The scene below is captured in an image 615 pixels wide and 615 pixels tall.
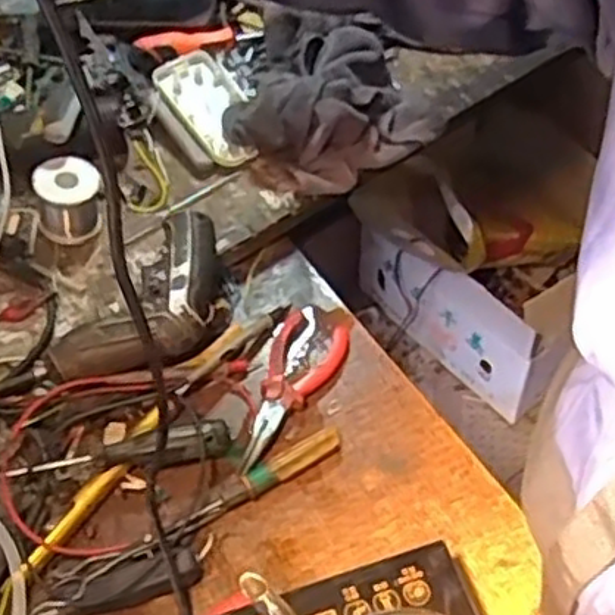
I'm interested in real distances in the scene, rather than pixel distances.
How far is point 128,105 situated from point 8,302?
8.98 inches

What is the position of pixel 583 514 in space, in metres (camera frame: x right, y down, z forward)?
(0.144, 0.108, 0.453)

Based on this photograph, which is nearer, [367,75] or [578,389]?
[578,389]

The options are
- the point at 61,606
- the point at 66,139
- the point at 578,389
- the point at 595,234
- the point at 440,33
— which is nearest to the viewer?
the point at 595,234

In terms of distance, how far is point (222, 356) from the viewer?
2.290 ft

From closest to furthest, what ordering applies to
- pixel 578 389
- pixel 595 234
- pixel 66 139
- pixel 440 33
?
pixel 595 234 < pixel 440 33 < pixel 578 389 < pixel 66 139

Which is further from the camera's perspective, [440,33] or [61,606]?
[61,606]

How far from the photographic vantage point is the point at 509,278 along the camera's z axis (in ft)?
5.159

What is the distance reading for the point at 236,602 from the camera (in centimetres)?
58.6

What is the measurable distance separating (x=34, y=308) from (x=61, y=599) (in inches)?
9.54

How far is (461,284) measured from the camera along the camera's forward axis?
1.395 metres

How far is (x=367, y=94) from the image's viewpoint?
79.9 centimetres

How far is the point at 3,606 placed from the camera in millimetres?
593

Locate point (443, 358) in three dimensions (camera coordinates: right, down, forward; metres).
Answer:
(0.250, 0.096, 1.616)

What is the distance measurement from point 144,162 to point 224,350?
0.216 metres

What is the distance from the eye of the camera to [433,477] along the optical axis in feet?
2.140

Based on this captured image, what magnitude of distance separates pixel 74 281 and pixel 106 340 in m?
0.096

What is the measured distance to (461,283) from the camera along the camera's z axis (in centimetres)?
139.6

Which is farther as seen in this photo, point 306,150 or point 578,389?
point 306,150

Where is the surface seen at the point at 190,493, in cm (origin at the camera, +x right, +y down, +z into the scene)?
(-8.8, 14.0, 64.6)

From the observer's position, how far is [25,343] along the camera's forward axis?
0.700m

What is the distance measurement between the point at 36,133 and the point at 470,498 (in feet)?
1.570

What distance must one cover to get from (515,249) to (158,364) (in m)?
0.895
